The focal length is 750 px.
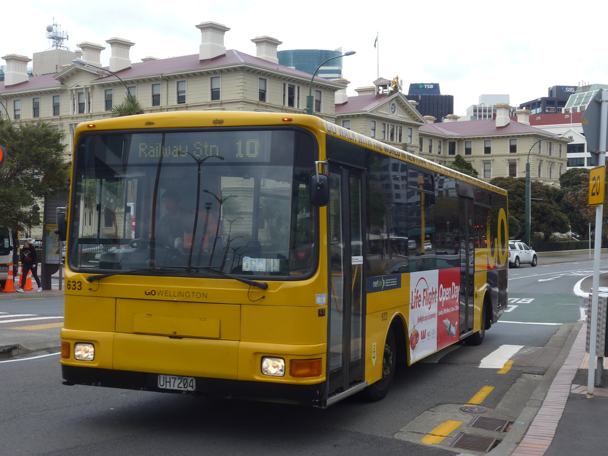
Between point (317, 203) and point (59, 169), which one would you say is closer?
point (317, 203)

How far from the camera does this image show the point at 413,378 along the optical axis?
10039 mm

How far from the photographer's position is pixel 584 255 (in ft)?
238

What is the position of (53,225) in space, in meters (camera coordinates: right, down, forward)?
(-8.38, -0.08, 25.25)

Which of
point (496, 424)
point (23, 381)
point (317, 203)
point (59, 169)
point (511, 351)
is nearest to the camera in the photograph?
point (317, 203)

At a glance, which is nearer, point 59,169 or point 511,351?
point 511,351

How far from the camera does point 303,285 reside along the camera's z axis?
250 inches

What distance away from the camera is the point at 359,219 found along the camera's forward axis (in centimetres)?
748

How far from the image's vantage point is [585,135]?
8.24 m

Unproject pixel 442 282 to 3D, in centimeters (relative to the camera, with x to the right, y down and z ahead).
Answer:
(193, 77, 1050)

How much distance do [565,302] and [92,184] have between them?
19.3 metres

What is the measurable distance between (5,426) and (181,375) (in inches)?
69.3

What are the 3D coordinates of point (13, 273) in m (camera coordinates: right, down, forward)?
(-10.08, 1.59, 26.16)

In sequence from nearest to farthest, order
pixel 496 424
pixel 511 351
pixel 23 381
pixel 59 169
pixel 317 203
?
pixel 317 203 → pixel 496 424 → pixel 23 381 → pixel 511 351 → pixel 59 169

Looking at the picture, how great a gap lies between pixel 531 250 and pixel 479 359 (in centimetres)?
4239

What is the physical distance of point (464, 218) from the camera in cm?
1180

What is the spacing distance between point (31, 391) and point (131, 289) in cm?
265

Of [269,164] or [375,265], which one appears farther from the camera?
[375,265]

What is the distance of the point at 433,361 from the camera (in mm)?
11695

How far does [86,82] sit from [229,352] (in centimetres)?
6906

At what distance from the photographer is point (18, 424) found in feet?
22.8

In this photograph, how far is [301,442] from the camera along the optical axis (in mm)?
6617

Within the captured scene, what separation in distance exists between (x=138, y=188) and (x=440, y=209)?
4.92 metres
